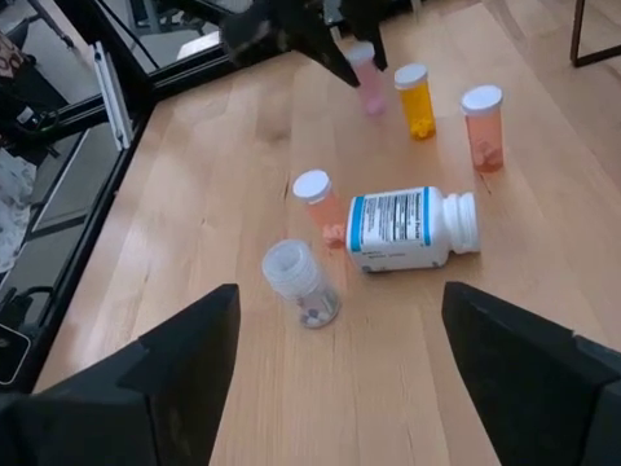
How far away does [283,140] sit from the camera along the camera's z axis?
1.491ft

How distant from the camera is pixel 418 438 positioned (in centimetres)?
22.2

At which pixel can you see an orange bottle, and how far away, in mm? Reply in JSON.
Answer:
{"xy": [417, 100], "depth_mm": 342}

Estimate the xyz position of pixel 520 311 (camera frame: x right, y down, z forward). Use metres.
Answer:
(0.045, 0.017, 0.089)

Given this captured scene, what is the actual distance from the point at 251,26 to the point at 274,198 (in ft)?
0.485

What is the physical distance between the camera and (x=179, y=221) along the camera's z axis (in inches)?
16.94

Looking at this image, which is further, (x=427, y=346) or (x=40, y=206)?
(x=40, y=206)

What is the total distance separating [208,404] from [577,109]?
362 millimetres

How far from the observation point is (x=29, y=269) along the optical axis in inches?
18.08

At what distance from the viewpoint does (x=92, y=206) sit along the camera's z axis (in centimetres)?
51.4

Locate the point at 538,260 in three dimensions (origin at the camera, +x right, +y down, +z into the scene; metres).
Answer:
(0.142, 0.017, 0.261)

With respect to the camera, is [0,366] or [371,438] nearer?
[371,438]

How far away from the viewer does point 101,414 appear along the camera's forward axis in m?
0.046

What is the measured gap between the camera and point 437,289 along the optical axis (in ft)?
0.900

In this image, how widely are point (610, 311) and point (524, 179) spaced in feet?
0.371

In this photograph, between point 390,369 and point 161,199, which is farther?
point 161,199

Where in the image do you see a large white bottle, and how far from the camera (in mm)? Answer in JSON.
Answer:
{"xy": [408, 229], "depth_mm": 266}

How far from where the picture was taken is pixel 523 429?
0.077 meters

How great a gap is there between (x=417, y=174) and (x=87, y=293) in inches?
13.05
